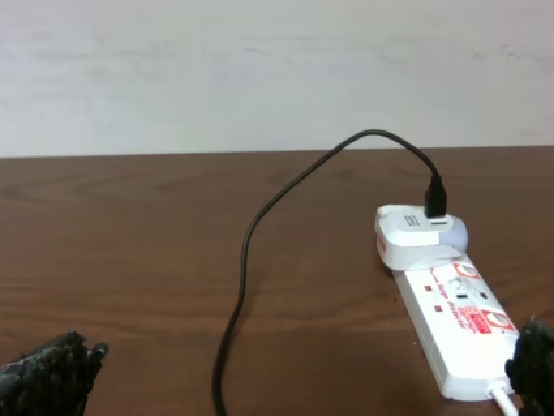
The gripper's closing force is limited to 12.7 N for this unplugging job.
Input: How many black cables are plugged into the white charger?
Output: One black cable is plugged into the white charger.
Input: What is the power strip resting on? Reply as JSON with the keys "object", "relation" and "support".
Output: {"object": "power strip", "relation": "on", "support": "brown wooden surface"}
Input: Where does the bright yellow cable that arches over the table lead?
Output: The cable arching over the table is black, not yellow, and it leads to the white charger.
Input: What's the length of the vector from the power strip @ (462,324) to the adapter @ (419,231)? A rough figure will do.
Output: 8 centimetres.
Input: please estimate depth for the adapter @ (419,231)
A rough figure will do.
Output: 34 centimetres.
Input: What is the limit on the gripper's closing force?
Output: The gripper's closing force is limited to 12.7 N.
